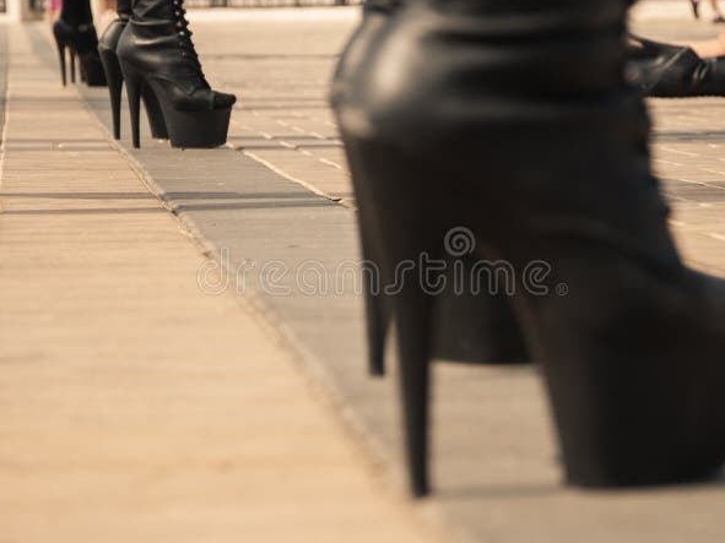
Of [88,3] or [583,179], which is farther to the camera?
[88,3]

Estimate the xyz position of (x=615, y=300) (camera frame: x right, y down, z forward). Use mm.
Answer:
(278, 32, 1901)

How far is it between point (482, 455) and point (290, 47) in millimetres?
16661

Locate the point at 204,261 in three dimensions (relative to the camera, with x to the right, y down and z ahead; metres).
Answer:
(-0.34, -0.02, 3.71)

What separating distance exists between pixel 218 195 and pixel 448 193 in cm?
308

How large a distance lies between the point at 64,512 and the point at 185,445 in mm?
316

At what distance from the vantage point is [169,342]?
2.86 metres

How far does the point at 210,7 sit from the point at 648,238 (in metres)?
36.2

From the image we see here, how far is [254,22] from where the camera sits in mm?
30060

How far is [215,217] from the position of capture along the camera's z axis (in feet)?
14.4

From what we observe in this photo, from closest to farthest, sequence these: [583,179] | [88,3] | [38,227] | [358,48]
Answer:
[583,179] → [358,48] → [38,227] → [88,3]

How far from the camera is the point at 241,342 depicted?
2857 mm

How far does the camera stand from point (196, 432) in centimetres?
228

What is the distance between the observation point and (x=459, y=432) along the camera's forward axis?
7.32 ft

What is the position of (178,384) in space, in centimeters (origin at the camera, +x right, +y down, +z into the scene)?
(-27, 17, 256)

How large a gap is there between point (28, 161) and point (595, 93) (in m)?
4.40

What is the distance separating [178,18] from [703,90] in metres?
1.99

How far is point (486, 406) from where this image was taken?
236 centimetres

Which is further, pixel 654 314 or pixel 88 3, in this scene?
pixel 88 3

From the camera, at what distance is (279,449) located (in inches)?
85.8

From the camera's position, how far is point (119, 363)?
2703mm

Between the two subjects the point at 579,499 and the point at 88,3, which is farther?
the point at 88,3

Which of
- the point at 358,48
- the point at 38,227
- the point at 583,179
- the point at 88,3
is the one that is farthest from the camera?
the point at 88,3
